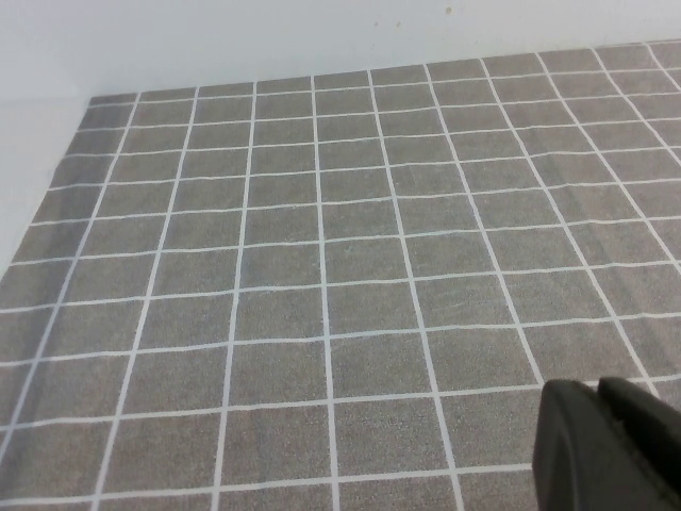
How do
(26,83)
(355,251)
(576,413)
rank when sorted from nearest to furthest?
(576,413), (355,251), (26,83)

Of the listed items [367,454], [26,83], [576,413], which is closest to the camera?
[576,413]

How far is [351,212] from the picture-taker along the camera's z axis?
41.7cm

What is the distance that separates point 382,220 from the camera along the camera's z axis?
41.1 cm

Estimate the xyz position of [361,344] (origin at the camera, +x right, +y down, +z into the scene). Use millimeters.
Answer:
(13, 38, 328)

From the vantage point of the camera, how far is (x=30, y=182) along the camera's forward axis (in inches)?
17.42

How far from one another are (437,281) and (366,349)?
0.068 metres

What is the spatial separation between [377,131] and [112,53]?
0.755ft

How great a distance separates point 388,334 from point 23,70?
0.400m

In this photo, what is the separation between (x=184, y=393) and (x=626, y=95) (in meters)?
0.443

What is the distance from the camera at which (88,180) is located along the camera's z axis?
444 millimetres

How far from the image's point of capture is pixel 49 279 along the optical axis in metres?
0.365

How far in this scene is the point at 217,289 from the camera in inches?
14.15

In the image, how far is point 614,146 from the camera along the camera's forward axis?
0.485 m

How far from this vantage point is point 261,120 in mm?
512

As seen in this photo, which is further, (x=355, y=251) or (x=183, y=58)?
(x=183, y=58)

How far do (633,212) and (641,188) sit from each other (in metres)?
0.032

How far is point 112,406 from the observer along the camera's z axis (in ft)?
0.974

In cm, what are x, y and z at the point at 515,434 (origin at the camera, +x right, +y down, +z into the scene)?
(7.9, 7.3, 28.7)

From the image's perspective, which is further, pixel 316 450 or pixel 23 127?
pixel 23 127

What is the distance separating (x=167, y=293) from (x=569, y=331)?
0.708 feet

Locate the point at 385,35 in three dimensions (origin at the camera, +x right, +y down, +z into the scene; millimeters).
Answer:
(43, -204, 565)
